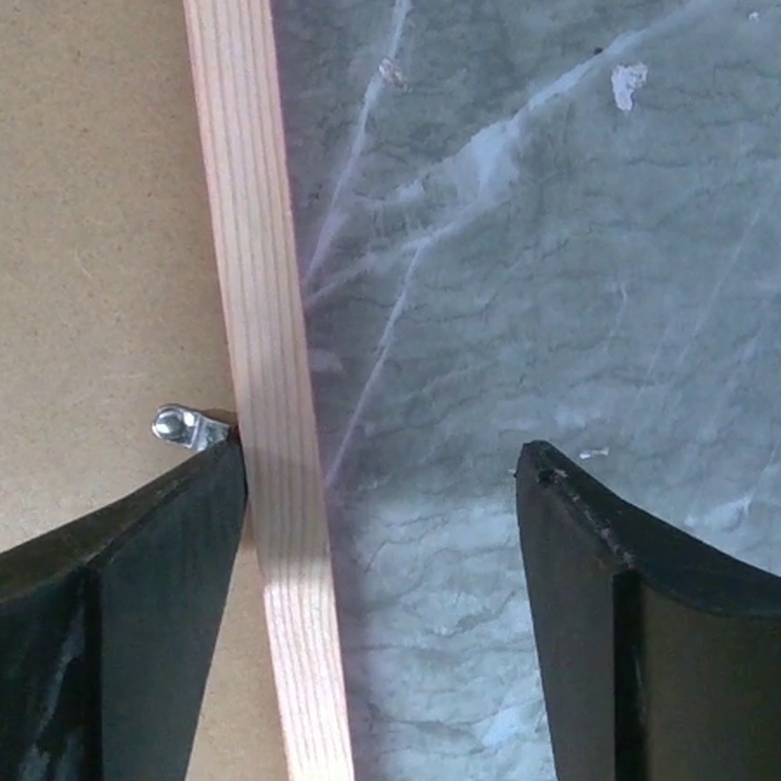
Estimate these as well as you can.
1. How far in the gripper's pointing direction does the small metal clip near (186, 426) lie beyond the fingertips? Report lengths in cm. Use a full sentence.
Along where the gripper points, the separation between its tips and the small metal clip near (186, 426) is 1.1 centimeters.
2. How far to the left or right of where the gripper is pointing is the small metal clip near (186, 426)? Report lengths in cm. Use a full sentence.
The sideways correction needed to align the end effector with the small metal clip near (186, 426) is 4.2 centimeters to the left.
